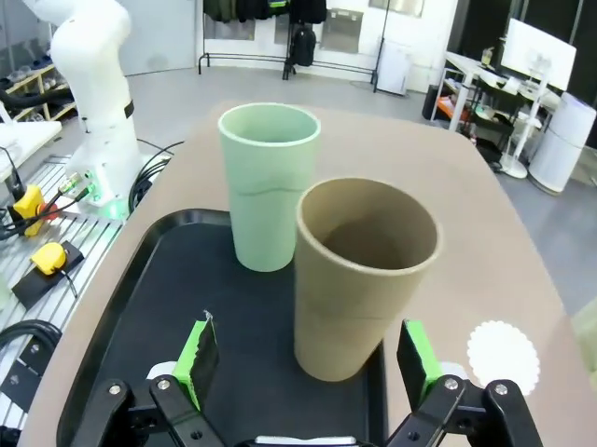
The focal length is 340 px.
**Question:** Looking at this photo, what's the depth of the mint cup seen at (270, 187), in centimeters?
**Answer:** 27.0

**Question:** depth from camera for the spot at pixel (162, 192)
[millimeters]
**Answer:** 446

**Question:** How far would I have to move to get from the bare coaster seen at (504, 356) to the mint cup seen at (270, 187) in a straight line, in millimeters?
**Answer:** 296

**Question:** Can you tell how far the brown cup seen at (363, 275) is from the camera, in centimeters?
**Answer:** 15.9

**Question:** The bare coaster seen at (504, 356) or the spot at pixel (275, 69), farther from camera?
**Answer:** spot at pixel (275, 69)

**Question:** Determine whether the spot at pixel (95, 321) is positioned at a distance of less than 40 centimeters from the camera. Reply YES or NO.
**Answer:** YES

